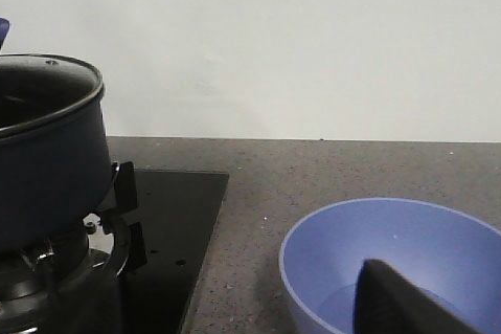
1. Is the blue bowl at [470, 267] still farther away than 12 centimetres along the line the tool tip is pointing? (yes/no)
Yes
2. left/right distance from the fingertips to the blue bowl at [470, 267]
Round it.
15 centimetres right
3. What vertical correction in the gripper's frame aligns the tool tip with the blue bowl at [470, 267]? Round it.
12 centimetres down
